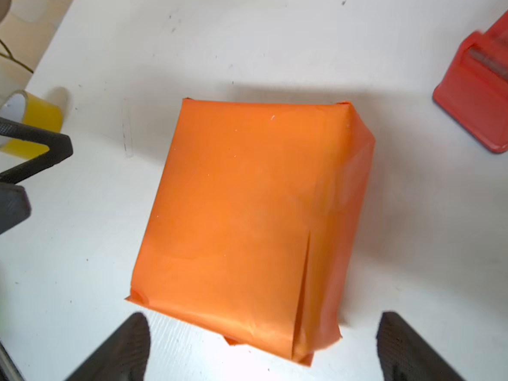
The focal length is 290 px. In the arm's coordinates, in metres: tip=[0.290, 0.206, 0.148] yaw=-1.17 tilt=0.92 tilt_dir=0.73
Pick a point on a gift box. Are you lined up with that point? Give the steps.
Gift box: pixel (246, 248)
Going straight down, the gripper lands at: (314, 312)
Gap right in the picture ≈ -0.040 m
Gap up in the picture ≈ 0.034 m
Picture right, in the arm's axes = (cos(yaw), sin(yaw)) = (cos(-1.17), sin(-1.17)) = (0.390, -0.921)
Picture up, in the arm's axes = (-sin(yaw), cos(yaw)) = (0.921, 0.390)
Move = gap right × picture right + gap up × picture up = -0.040 × (0.390, -0.921) + 0.034 × (0.921, 0.390) = (0.016, 0.050) m
New position = tip + move = (0.290, 0.206) + (0.016, 0.050) = (0.306, 0.256) m
Distance to move = √(0.016² + 0.050²) = 0.052 m
Lined up (within 0.02 m)? 0.052 ≥ 0.02, so no
